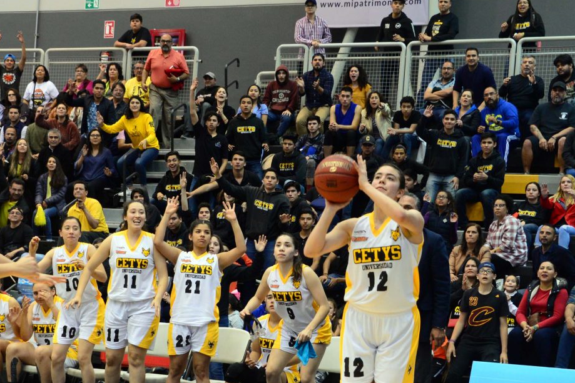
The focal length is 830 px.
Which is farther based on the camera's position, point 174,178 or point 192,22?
point 192,22

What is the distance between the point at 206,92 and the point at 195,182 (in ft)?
8.68

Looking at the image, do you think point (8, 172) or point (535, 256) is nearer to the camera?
point (535, 256)

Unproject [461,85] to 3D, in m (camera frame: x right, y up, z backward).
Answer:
(2.76, 1.69, -13.21)

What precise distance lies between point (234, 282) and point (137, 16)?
711cm

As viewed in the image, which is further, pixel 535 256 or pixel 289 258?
pixel 535 256

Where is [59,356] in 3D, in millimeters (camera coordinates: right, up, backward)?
(-2463, -1782, -8965)

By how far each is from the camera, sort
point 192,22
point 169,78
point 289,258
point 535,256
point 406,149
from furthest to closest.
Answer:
point 192,22 → point 169,78 → point 406,149 → point 535,256 → point 289,258

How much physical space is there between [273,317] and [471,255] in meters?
2.76

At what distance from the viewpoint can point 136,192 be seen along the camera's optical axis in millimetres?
12039

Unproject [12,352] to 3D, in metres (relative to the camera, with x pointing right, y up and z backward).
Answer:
(-3.13, -1.84, -9.47)

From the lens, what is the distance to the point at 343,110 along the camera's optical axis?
13.3 m

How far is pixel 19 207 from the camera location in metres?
13.0

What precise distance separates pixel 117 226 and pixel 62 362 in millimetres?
4708

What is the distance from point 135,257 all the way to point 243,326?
216cm

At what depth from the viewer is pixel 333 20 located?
1634 cm

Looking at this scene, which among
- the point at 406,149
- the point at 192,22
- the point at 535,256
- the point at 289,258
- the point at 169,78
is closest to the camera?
the point at 289,258

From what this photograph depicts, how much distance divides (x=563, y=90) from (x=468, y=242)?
3.44 m

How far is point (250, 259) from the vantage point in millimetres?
11349

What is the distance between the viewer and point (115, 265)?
28.7 ft

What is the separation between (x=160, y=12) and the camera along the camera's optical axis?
1859 centimetres

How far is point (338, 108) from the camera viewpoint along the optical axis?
13.3 m

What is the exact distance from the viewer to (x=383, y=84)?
14598mm
